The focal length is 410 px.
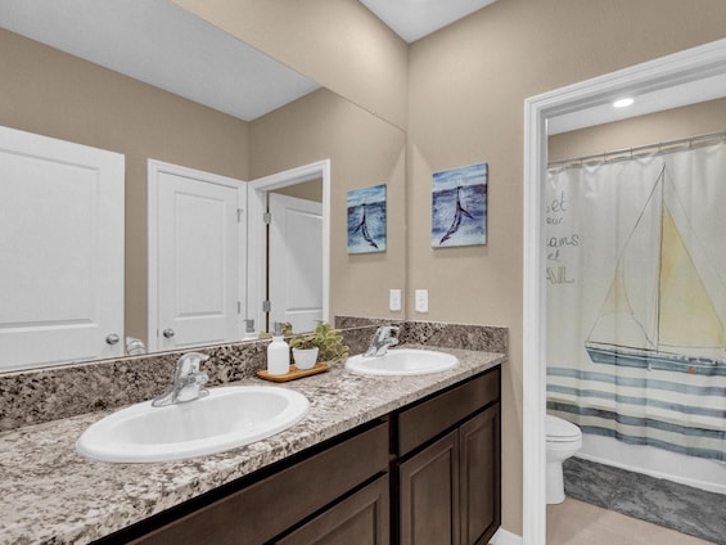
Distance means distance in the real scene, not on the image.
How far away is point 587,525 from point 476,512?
2.70ft

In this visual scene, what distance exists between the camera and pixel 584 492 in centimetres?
233

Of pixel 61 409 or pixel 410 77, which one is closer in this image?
pixel 61 409

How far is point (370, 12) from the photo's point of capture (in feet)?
6.57

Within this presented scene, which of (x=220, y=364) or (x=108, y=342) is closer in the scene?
(x=108, y=342)

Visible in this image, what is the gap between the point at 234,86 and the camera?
1.43 m

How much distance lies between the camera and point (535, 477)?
1737mm

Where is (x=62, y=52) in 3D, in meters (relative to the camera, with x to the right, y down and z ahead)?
(-0.74, -0.54, 1.01)

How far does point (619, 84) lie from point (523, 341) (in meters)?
1.09

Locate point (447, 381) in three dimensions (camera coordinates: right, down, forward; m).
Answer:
(0.29, 0.37, 1.40)

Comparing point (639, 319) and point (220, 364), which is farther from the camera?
point (639, 319)

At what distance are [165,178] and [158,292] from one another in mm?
343

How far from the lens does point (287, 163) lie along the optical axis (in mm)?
1603

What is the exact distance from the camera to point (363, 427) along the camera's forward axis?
3.59 ft

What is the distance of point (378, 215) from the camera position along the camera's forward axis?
6.80ft

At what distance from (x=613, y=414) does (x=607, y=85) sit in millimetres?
2134

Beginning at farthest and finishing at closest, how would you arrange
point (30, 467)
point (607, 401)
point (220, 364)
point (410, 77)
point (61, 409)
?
point (607, 401)
point (410, 77)
point (220, 364)
point (61, 409)
point (30, 467)

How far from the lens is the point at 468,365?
160 centimetres

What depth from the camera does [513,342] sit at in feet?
5.97

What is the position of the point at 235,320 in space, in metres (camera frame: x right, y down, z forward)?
(-0.44, 0.17, 1.43)

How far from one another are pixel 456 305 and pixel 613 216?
1.45 m

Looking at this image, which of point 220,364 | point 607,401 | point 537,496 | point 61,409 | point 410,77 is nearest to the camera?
point 61,409

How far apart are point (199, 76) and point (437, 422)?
1.40 meters
